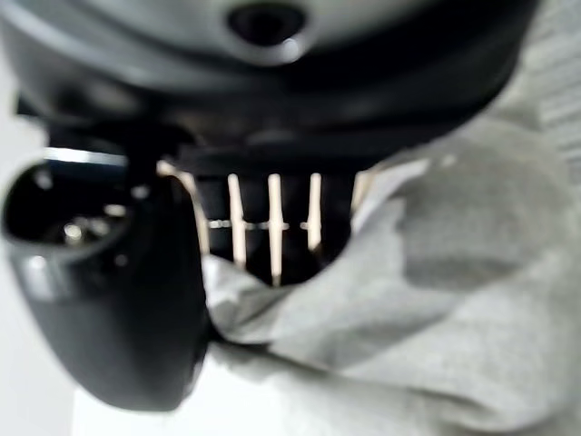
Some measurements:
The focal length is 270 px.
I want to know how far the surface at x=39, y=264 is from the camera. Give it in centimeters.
Around 5.4 centimeters
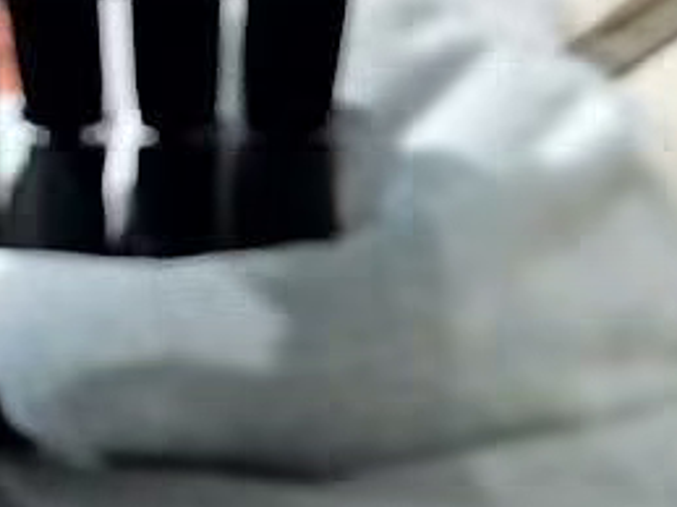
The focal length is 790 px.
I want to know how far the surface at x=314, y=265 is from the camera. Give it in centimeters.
Around 11.3 centimeters
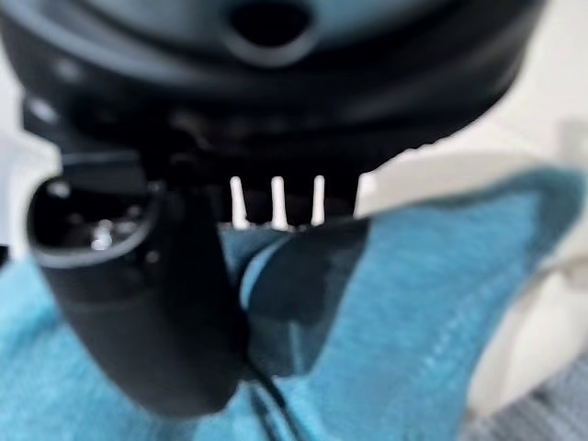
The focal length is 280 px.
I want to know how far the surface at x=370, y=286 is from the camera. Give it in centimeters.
Around 11.9 centimeters
